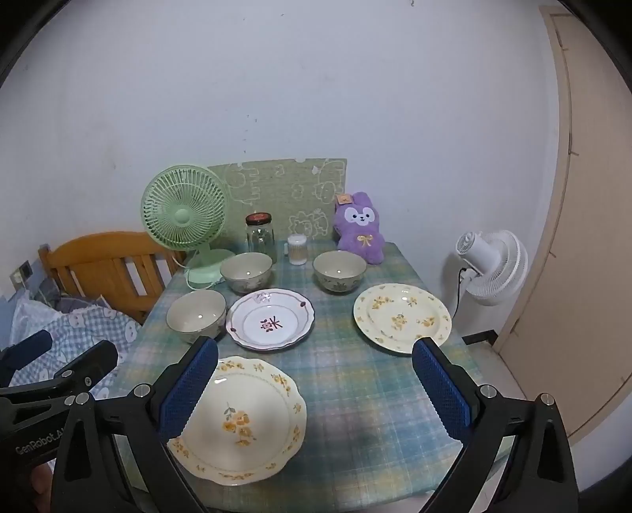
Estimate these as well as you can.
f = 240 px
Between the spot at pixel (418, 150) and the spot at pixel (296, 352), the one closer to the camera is the spot at pixel (296, 352).
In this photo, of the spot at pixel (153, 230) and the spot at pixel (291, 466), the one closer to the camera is the spot at pixel (291, 466).
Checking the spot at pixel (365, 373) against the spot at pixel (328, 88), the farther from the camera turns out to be the spot at pixel (328, 88).
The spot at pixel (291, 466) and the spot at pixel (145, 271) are 85.4 centimeters apart.
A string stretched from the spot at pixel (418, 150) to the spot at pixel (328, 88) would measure 34.1 centimeters.
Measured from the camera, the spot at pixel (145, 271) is 77.5 centimeters away.
